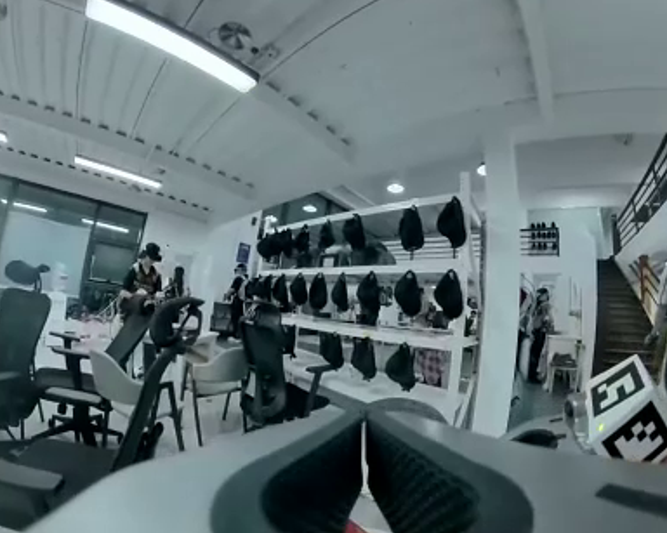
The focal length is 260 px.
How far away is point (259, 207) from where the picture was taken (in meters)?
4.162

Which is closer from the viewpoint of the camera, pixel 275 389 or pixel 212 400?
pixel 275 389

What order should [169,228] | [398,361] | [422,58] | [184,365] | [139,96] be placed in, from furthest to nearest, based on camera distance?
[169,228] → [139,96] → [184,365] → [422,58] → [398,361]

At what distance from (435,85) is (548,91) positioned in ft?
2.759

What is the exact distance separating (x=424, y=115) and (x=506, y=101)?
71.2cm

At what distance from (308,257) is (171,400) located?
156.6 centimetres

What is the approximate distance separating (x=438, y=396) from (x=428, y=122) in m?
2.327

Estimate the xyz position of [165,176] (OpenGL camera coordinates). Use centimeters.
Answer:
(-257.2, 140.0, -362.6)

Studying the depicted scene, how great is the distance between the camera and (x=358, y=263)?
6.403 ft

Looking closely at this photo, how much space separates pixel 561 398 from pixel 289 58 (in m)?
4.521

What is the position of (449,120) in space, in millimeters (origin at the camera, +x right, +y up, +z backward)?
(1010, 1333, -2074)

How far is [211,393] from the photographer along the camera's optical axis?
179.0cm

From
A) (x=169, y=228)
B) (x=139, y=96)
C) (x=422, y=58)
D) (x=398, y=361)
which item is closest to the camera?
(x=398, y=361)

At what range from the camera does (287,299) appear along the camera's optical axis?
7.250 ft

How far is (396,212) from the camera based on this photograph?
67.15 inches

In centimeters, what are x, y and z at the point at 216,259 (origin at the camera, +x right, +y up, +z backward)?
(-228.6, 15.2, -494.2)

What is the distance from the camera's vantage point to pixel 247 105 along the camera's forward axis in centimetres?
226.2

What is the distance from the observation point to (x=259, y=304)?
1.749 m

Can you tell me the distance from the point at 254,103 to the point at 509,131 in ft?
6.812

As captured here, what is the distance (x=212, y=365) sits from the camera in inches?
68.90

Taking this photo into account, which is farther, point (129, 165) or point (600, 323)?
point (129, 165)

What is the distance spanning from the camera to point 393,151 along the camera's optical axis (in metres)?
2.453

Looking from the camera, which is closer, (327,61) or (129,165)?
(327,61)
